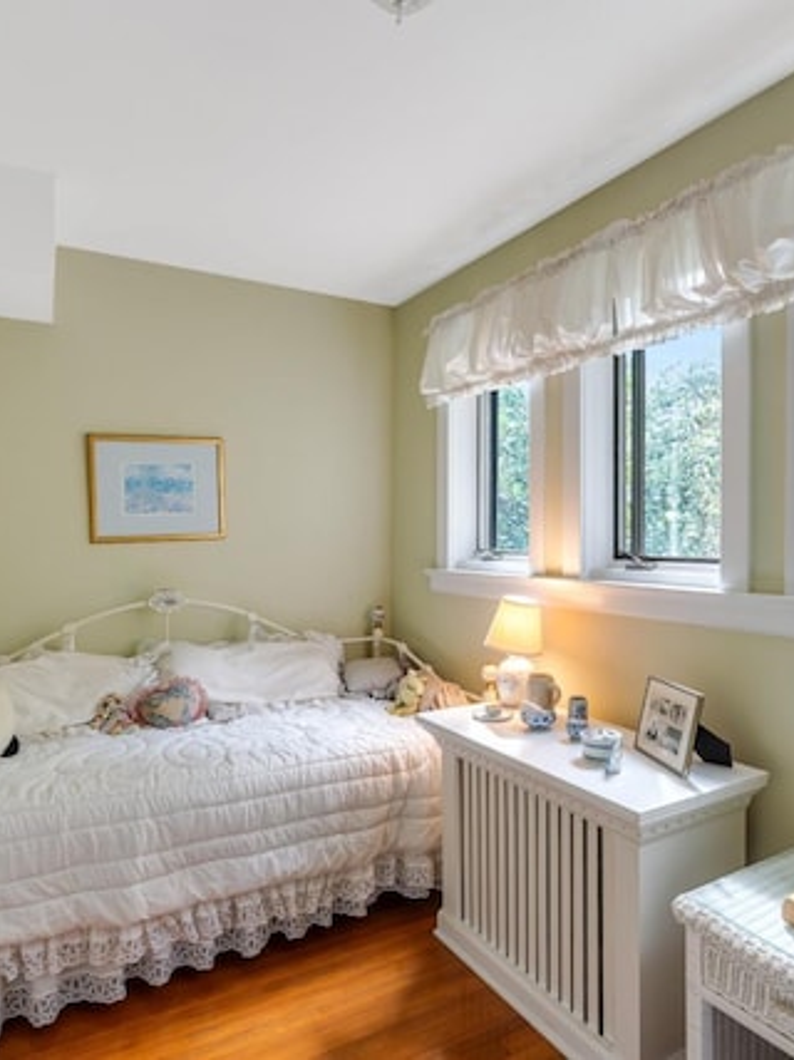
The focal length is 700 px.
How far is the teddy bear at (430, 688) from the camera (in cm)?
292.2
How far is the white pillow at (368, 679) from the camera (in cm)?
324.8
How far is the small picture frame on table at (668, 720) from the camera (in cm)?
189.3
